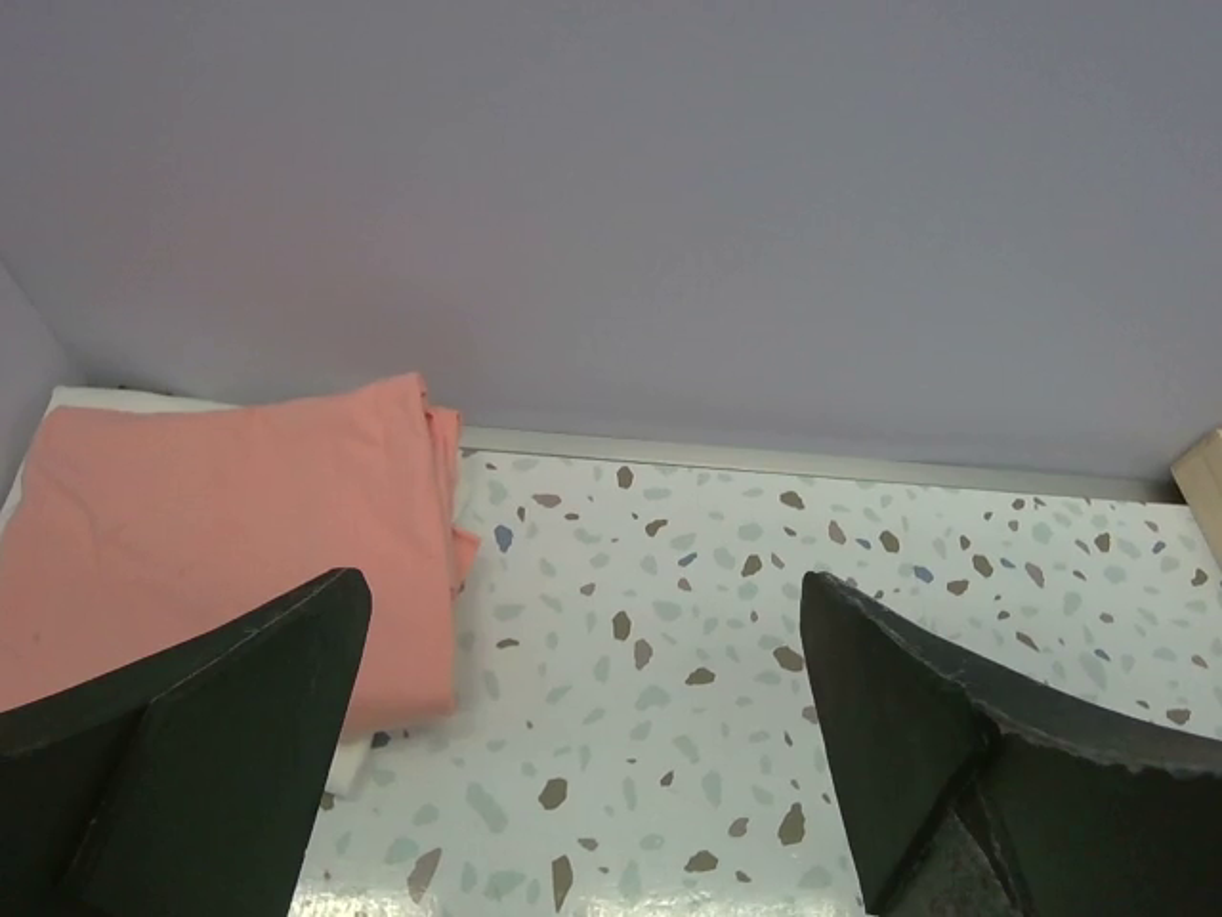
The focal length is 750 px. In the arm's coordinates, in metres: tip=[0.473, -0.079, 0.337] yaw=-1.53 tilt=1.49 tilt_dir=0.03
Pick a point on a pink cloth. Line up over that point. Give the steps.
Pink cloth: pixel (159, 524)
Where the gripper would land: (548, 866)
Error right in the image ≈ -0.241 m
Error up in the image ≈ 0.169 m
Image right, in the arm's axes = (cos(yaw), sin(yaw)) = (cos(-1.53), sin(-1.53)) = (0.041, -0.999)
Image up, in the arm's axes = (-sin(yaw), cos(yaw)) = (0.999, 0.041)
Move = error right · image right + error up · image up = -0.241 · (0.041, -0.999) + 0.169 · (0.999, 0.041) = (0.159, 0.248) m
Goal = tip + move = (0.473, -0.079) + (0.159, 0.248) = (0.632, 0.169) m
Length of the move = √(0.159² + 0.248²) = 0.295 m
Lined up already (within 0.02 m)? 0.295 ≥ 0.02, so no
